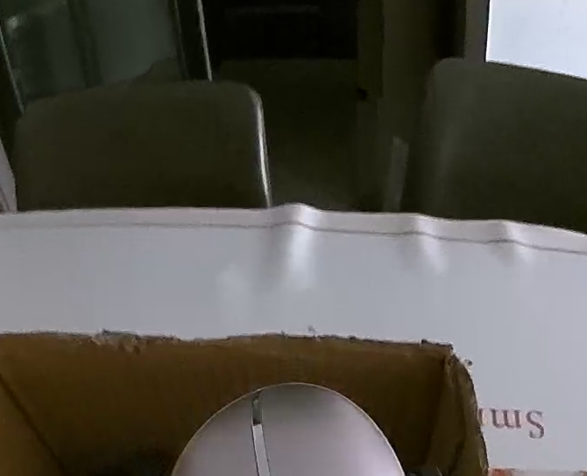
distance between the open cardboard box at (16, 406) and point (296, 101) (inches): 101.7
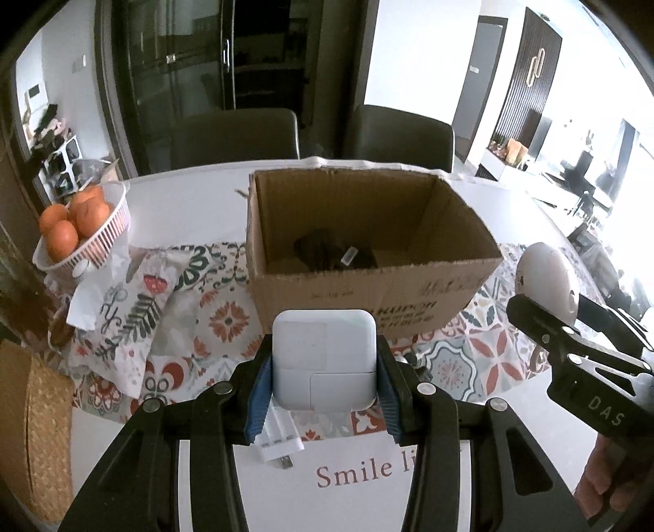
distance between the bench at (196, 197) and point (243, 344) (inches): 13.7
